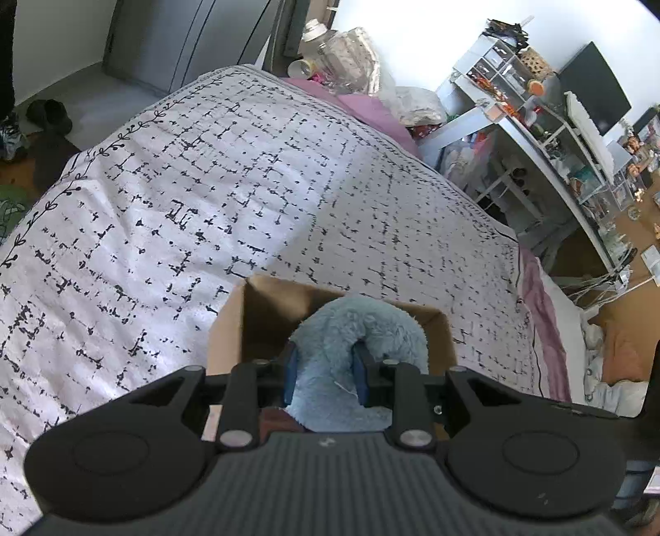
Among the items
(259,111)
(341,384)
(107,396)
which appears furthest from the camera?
(259,111)

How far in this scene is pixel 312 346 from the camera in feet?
0.479

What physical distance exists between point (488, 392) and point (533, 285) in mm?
728

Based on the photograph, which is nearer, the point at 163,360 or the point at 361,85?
the point at 163,360

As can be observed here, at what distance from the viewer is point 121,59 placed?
0.912 metres

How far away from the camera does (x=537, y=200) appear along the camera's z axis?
1030 millimetres

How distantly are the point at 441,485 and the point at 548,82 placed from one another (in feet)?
4.172

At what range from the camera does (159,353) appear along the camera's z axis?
209 mm

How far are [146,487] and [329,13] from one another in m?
1.183

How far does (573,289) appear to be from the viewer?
0.970 meters

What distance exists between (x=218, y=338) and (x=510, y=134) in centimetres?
74.6

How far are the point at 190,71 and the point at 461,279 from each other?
4.170 feet

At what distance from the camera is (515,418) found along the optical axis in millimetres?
58

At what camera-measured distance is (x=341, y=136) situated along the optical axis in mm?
510

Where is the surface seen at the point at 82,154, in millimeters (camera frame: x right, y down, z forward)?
(-278, -138, 247)

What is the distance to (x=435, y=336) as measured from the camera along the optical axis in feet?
0.757

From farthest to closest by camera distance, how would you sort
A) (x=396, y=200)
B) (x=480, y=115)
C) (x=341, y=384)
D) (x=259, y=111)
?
(x=480, y=115), (x=396, y=200), (x=259, y=111), (x=341, y=384)

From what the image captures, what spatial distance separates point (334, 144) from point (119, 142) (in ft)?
1.113

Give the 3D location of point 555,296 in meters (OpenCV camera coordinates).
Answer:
(0.710, 0.066, 0.753)

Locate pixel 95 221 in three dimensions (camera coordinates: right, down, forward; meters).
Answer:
(-0.210, -0.049, 0.219)

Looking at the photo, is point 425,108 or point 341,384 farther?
point 425,108

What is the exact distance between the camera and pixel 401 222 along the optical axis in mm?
470
